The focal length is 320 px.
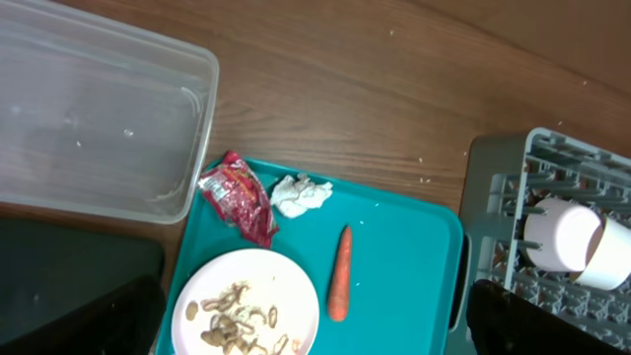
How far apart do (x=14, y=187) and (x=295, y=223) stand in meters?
0.333

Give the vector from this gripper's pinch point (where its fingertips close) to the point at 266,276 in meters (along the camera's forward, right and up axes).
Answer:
(0.335, -0.066, -0.098)

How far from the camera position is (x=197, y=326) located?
40.5cm

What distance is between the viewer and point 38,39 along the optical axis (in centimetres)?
37.6

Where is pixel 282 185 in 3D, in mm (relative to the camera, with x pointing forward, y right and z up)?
(421, -45, -10)

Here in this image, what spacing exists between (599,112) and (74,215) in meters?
0.912

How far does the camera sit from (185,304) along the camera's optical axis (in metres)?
0.398

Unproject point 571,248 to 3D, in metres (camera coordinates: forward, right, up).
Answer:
(0.471, 0.379, -0.105)

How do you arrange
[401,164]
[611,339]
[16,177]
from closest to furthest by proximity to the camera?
1. [16,177]
2. [401,164]
3. [611,339]

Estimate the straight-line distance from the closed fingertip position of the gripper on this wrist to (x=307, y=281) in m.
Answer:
0.356

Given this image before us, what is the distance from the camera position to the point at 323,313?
18.00 inches

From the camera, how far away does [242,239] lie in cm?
43.0

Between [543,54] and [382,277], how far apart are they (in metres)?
0.519

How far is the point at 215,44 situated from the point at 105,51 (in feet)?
0.437

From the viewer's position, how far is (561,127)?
0.605 metres

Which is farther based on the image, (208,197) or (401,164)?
(401,164)

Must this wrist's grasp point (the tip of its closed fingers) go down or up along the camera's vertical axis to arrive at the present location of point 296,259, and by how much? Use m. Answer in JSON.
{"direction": "down", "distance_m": 0.081}

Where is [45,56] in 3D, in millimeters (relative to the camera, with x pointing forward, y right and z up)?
(378, -322, 145)

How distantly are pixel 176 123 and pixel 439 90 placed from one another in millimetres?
411

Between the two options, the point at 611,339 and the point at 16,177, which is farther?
the point at 611,339

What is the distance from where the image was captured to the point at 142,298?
0.277 feet

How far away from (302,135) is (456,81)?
0.954 feet

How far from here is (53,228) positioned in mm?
371

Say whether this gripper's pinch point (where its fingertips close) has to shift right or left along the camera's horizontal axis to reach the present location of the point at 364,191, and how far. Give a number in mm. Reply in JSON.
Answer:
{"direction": "right", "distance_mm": 72}

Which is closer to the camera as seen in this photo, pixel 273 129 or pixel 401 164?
pixel 273 129

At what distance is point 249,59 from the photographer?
0.449m

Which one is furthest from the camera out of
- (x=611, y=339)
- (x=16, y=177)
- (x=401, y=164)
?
(x=611, y=339)
